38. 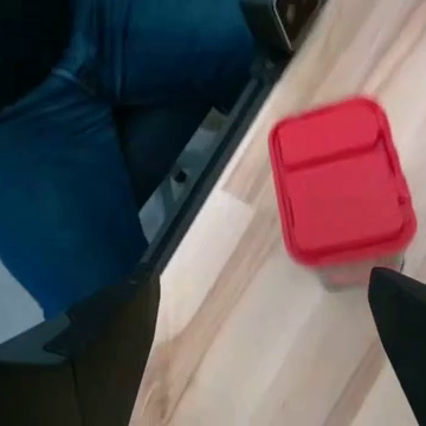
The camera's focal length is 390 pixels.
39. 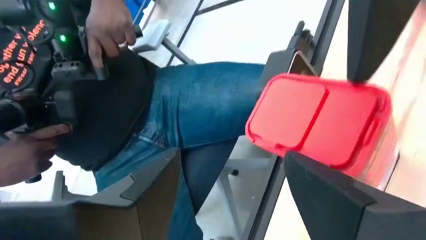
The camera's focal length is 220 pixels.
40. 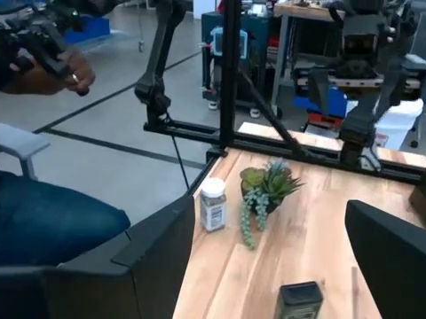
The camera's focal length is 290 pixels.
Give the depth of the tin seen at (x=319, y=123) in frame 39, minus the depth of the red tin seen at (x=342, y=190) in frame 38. -39 millimeters
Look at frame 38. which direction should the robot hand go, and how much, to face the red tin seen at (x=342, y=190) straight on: Right 31 millimeters; up 14 millimeters
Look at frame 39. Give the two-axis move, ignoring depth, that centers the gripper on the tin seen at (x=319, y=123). Right 40 millimeters; up 18 millimeters
